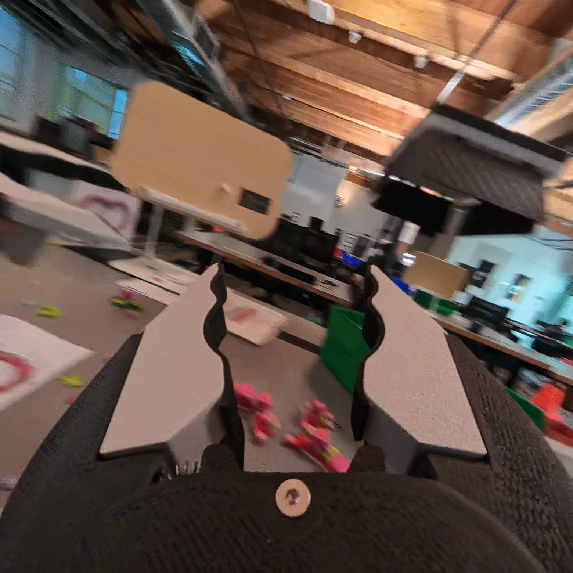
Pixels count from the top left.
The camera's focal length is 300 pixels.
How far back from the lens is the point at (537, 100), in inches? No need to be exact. Roughly 95 in
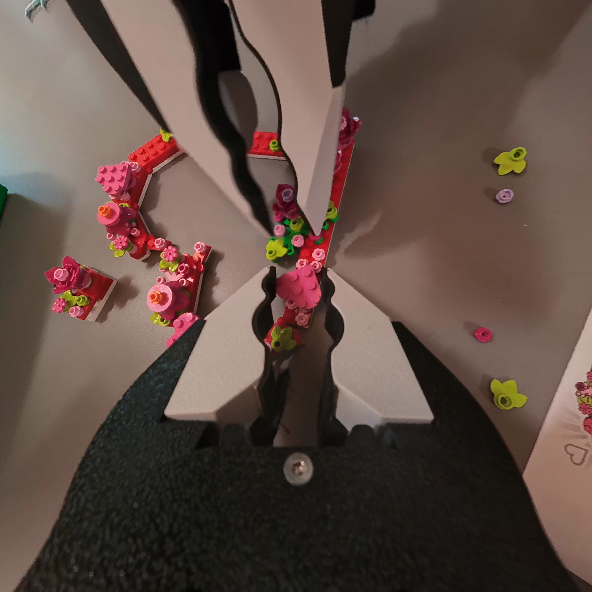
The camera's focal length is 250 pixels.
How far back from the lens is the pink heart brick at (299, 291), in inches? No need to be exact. Roughly 5 in
